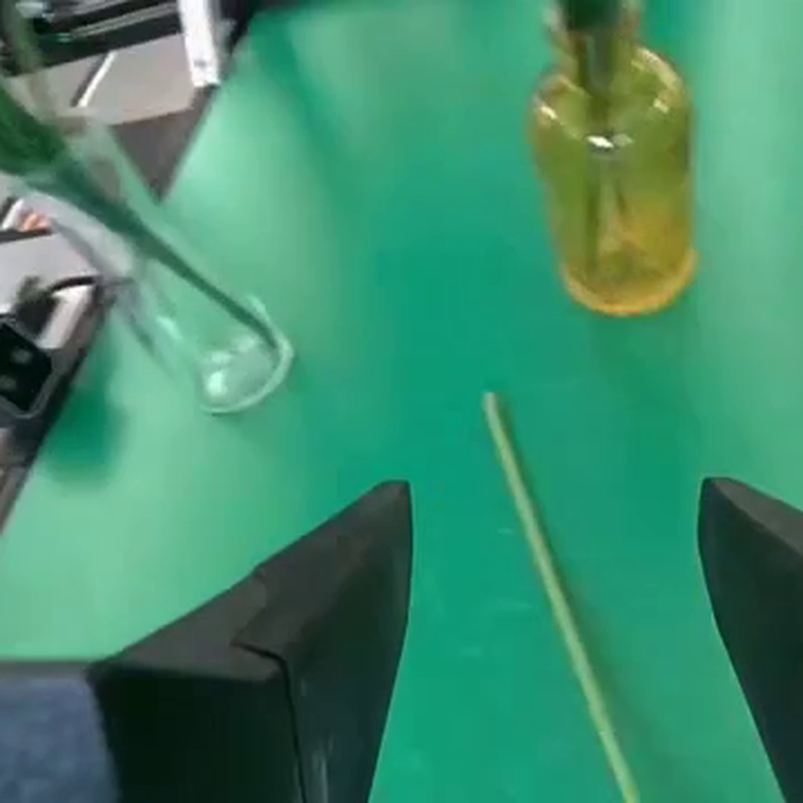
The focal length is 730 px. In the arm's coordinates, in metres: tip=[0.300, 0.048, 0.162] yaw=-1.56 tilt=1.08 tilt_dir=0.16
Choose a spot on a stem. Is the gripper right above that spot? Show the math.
Stem: at (545, 567)
Going straight down, the gripper lands at: (648, 769)
Gap right in the image ≈ -0.028 m
Gap up in the image ≈ 0.070 m
Image right, in the arm's axes = (cos(yaw), sin(yaw)) = (cos(-1.56), sin(-1.56)) = (0.011, -1.000)
Image up, in the arm's axes = (-sin(yaw), cos(yaw)) = (1.000, 0.011)
Move = gap right × image right + gap up × image up = -0.028 × (0.011, -1.000) + 0.070 × (1.000, 0.011) = (0.070, 0.029) m
Goal = tip + move = (0.300, 0.048) + (0.070, 0.029) = (0.370, 0.077) m
Length of the move = √(0.070² + 0.029²) = 0.076 m
Lined up (within 0.02 m)? 0.076 ≥ 0.02, so no
